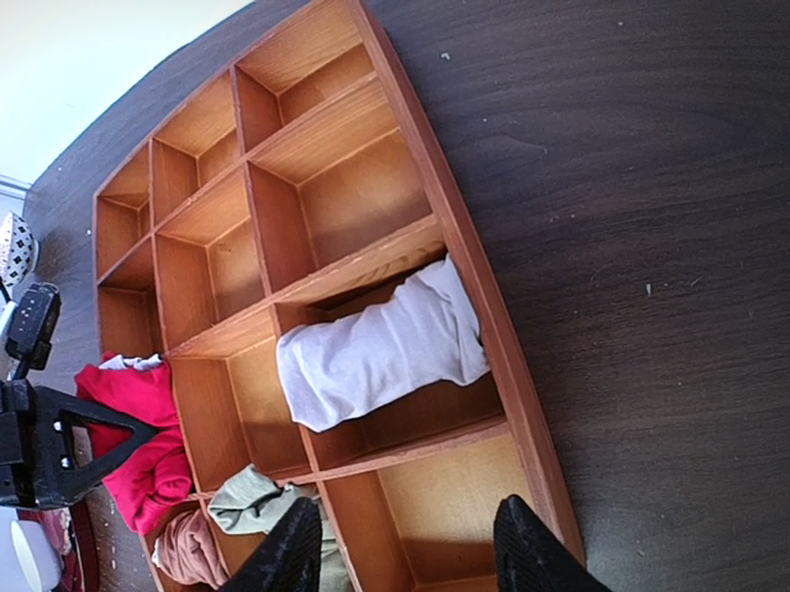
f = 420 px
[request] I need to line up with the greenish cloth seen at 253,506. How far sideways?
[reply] 2.8 inches left
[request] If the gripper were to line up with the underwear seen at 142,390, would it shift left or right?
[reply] left
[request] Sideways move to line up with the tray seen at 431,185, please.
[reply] 0.4 inches right
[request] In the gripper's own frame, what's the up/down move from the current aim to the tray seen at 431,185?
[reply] 2.4 inches up
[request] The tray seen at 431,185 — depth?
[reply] 6.3 inches
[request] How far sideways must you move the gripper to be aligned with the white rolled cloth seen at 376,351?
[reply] 0.4 inches left
